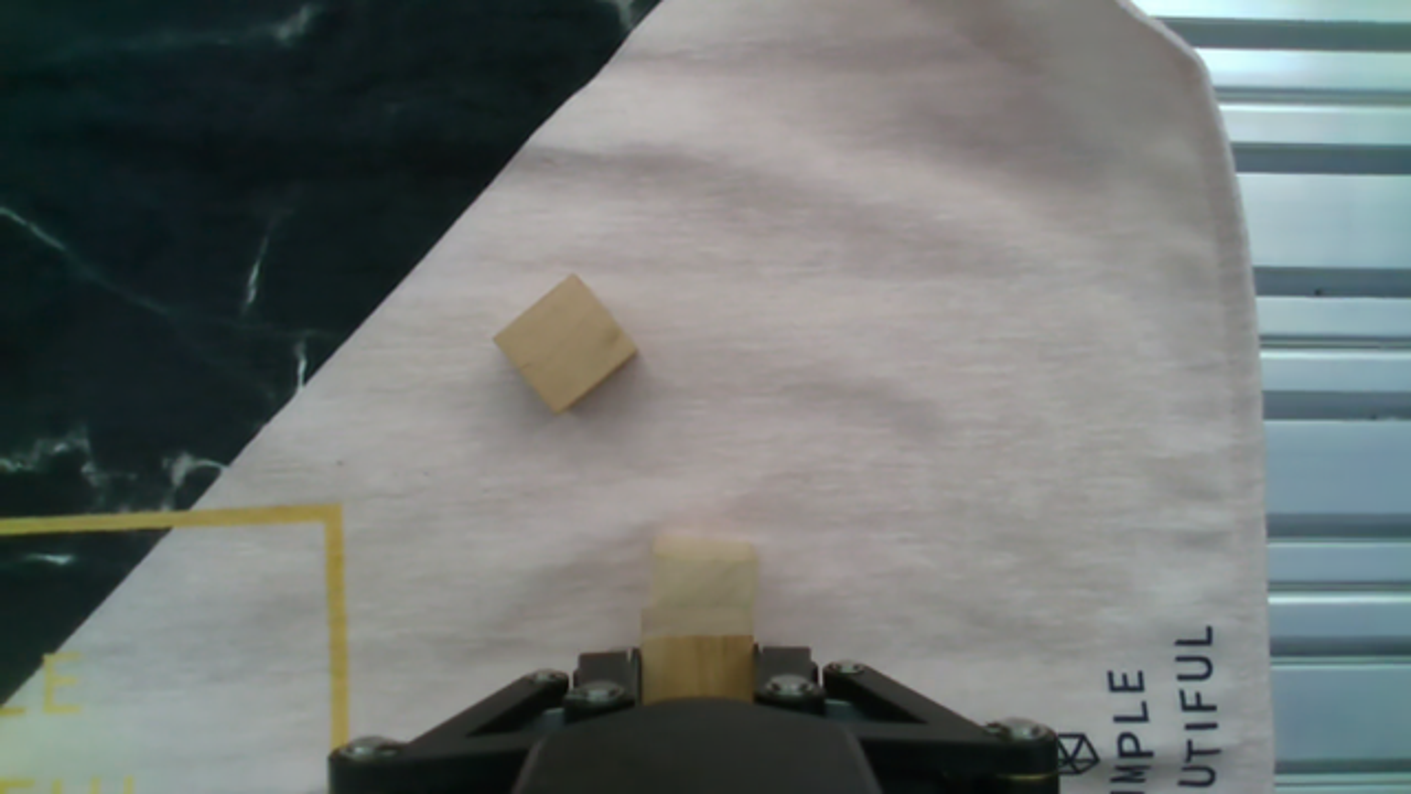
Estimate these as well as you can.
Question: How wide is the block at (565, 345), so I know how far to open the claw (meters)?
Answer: roughly 0.030 m

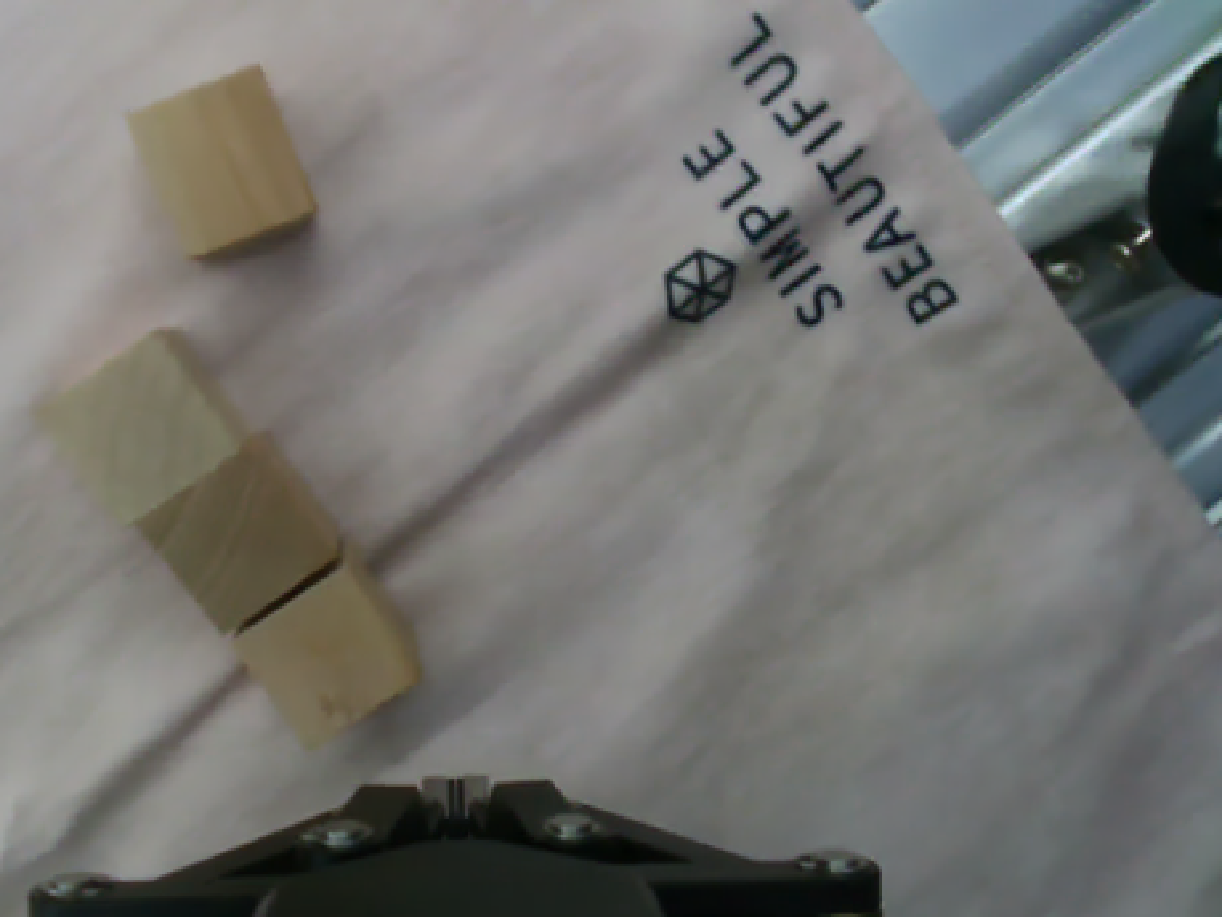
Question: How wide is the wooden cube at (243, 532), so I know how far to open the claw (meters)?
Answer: roughly 0.031 m

